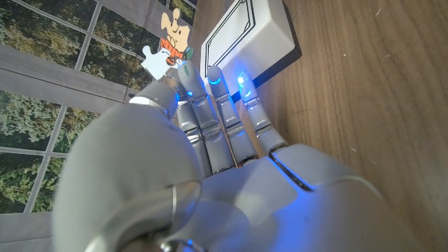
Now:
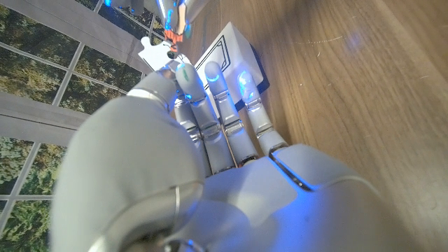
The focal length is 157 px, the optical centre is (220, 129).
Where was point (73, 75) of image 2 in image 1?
[92, 39]
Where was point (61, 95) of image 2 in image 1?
[82, 60]
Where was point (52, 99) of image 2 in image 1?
[74, 64]
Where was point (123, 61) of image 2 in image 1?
[141, 24]
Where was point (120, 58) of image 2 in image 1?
[138, 21]
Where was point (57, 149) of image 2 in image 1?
[82, 113]
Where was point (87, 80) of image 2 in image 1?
[105, 44]
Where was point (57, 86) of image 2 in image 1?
[78, 50]
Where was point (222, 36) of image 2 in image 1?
out of view
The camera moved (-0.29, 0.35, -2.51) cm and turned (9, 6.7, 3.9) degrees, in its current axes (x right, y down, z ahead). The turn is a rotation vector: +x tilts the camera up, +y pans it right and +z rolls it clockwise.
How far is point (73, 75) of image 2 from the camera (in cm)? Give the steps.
In image 1: (92, 39)
Lens distortion: small, but non-square pixels can throw off triangulation
Depth by eye: about 47.9 cm
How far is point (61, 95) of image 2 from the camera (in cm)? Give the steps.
In image 1: (82, 60)
Lens distortion: small, but non-square pixels can throw off triangulation
Depth by eye: about 44.3 cm
